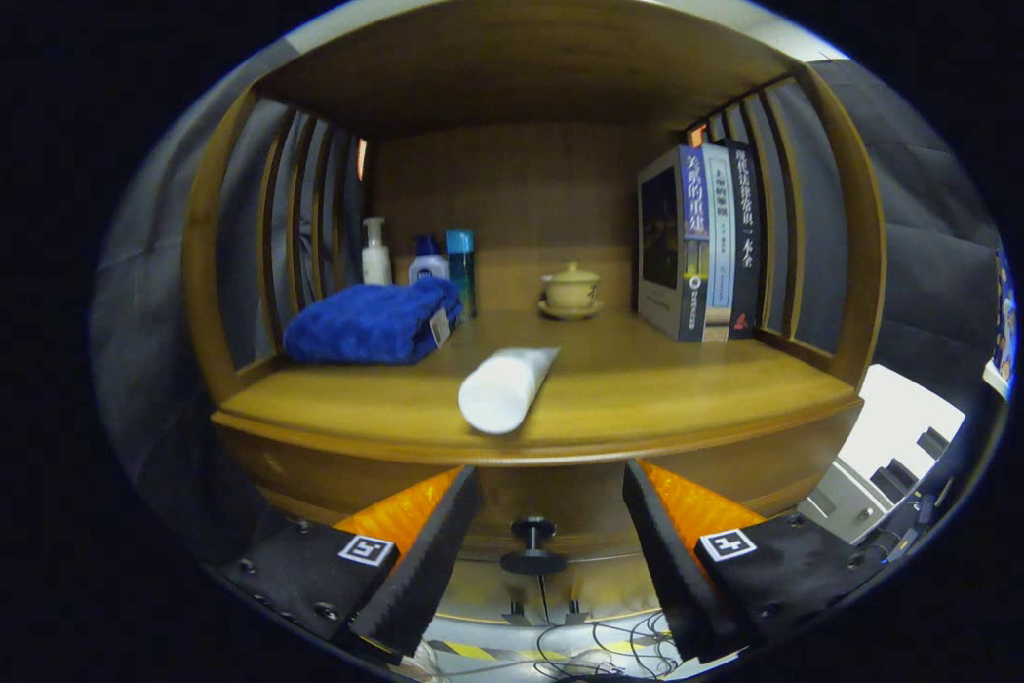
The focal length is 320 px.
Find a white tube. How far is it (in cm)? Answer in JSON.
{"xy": [500, 386], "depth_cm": 17.6}
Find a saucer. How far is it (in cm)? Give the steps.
Location: (566, 313)
Endpoints: (539, 309), (600, 309)
Size in the image = 600 - 539 = 61 px
Actual size ~ 9.0 cm
Depth = focal length * actual size / size in the image = 320 * 9.0 / 61 = 47.2 cm
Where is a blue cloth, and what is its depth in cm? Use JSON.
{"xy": [367, 325], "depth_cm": 28.2}
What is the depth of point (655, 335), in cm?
38.8
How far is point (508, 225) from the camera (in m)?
0.512
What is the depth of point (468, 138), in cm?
45.3
